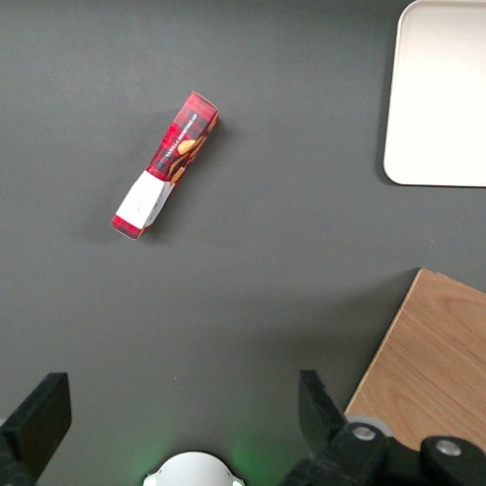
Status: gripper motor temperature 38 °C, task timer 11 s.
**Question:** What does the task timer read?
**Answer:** 11 s

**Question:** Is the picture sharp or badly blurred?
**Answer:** Fairly sharp

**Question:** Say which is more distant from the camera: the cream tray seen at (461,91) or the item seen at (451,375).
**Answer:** The cream tray is farther.

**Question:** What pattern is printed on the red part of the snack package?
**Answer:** Plaid

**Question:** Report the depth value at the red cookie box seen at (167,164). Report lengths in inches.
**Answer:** Its depth is about 19.8 in.

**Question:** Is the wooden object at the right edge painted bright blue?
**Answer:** No, it has a light brown wood finish.

